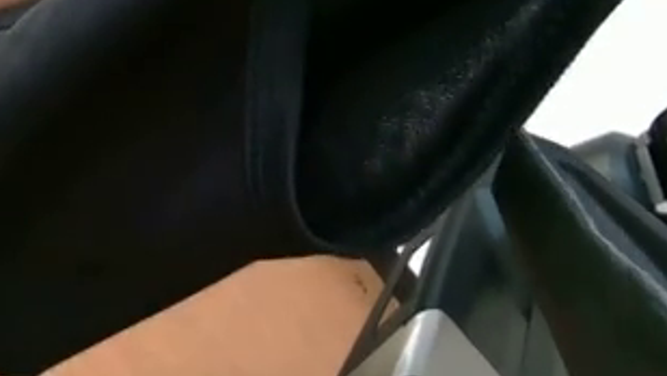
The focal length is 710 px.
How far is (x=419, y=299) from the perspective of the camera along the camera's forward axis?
16.82 inches

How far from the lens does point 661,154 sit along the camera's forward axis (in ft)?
1.582

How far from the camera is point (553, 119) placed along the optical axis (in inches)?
57.51

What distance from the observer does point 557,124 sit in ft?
4.793

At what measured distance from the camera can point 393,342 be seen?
1.342 ft

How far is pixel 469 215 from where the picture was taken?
0.485 meters
